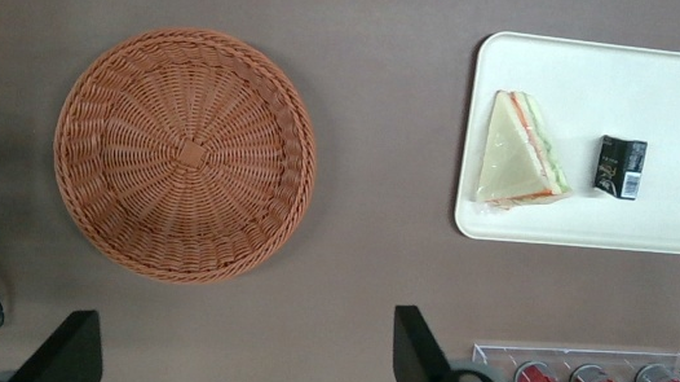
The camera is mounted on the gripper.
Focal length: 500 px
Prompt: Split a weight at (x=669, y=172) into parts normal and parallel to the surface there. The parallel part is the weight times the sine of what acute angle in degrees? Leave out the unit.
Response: 0

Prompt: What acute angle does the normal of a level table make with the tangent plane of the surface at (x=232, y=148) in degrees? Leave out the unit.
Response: 89

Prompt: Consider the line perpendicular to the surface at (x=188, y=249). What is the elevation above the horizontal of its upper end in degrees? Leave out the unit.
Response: 42

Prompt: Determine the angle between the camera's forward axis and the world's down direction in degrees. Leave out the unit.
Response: 15

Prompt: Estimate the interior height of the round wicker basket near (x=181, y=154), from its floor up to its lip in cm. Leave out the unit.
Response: 4.9

